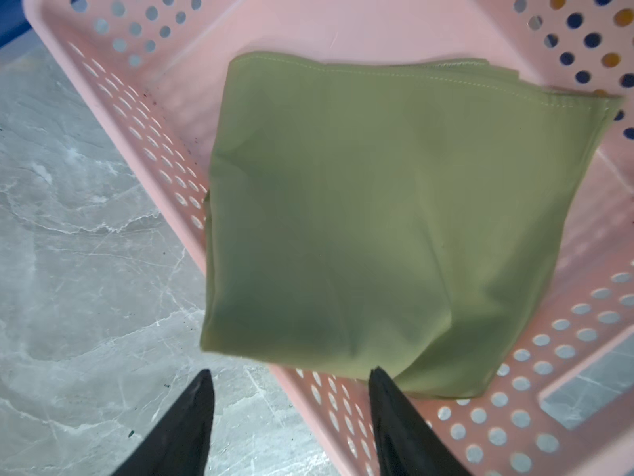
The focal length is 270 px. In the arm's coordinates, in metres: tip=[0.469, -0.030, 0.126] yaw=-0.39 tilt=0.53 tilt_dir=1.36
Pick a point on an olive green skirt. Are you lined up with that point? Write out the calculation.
Olive green skirt: pixel (393, 206)
Spot straight below the gripper: (300, 351)
Offset right in the image: about 0.058 m
Offset up in the image: about 0.071 m
Image right, in the arm's axes = (cos(yaw), sin(yaw)) = (cos(-0.39), sin(-0.39)) = (0.925, -0.380)
Image up, in the arm's axes = (-sin(yaw), cos(yaw)) = (0.380, 0.925)
Move = offset right * image right + offset up * image up = 0.058 * (0.925, -0.380) + 0.071 * (0.380, 0.925) = (0.081, 0.044) m
Target = tip + move = (0.469, -0.030) + (0.081, 0.044) = (0.550, 0.014) m
Distance to move = sqrt(0.081^2 + 0.044^2) = 0.092 m
Lined up (within 0.02 m)? 0.092 >= 0.02, so no
